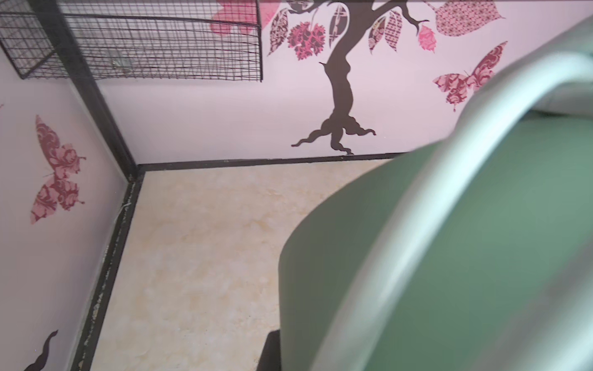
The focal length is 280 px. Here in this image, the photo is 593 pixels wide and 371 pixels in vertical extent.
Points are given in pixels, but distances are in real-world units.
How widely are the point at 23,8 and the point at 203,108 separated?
34.3 cm

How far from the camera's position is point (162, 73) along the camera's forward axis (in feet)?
2.023

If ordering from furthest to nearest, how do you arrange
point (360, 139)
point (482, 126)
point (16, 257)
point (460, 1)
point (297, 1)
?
point (360, 139) > point (460, 1) > point (297, 1) > point (16, 257) > point (482, 126)

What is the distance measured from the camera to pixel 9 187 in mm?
411

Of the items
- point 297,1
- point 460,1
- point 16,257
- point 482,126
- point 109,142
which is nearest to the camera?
point 482,126

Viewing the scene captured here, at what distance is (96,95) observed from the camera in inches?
23.56

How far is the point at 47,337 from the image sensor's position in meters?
0.468

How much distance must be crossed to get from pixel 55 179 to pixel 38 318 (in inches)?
8.93

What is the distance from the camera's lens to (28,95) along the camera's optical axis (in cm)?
45.0

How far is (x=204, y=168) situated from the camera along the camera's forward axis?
0.782 m

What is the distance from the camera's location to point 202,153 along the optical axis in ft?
2.580

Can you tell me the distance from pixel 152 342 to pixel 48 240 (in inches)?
9.96

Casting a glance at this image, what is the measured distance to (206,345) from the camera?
1.658ft

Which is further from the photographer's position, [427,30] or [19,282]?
[427,30]

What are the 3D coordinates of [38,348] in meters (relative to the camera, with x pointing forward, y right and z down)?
(0.448, -0.431, 0.254)

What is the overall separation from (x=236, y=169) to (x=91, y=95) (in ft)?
1.188

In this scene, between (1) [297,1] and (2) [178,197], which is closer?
(1) [297,1]

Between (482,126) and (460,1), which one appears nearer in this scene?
(482,126)

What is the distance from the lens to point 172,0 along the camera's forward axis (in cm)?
50.1

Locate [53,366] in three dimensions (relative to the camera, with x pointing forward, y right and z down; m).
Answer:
(0.476, -0.430, 0.300)

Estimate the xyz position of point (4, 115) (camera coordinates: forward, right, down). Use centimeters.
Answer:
(40.7, -44.3, -9.8)

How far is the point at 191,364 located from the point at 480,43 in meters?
0.908

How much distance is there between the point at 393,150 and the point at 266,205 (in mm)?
451
